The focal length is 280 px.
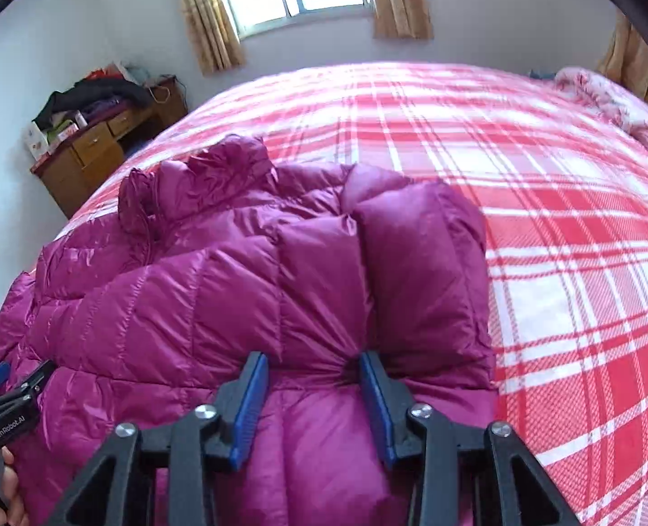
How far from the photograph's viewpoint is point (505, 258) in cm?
14.9

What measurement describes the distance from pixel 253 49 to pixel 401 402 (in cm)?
208.7

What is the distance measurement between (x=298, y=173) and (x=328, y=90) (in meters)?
0.456

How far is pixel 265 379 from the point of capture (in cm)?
10.9

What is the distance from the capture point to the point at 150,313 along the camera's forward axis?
0.132 meters

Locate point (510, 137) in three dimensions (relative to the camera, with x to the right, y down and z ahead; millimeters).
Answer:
(232, -163, 275)

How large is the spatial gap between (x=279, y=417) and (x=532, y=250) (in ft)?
0.576

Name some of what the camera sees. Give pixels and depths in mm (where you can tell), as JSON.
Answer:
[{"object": "jacket", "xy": [210, 288], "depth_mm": 138}, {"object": "plaid cover", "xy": [567, 251]}]

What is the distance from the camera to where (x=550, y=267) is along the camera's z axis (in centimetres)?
13.7

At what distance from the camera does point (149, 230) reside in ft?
0.721

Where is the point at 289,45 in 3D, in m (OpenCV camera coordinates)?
(-0.195, -1.414, 1.431)

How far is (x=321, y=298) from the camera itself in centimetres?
12.8

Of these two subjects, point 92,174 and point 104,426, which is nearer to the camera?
point 104,426

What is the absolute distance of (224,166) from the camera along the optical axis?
232 mm

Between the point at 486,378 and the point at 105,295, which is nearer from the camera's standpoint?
the point at 486,378

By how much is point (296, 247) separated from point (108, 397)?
5.32 inches

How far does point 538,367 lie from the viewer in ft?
0.327

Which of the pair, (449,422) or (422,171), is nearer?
(449,422)
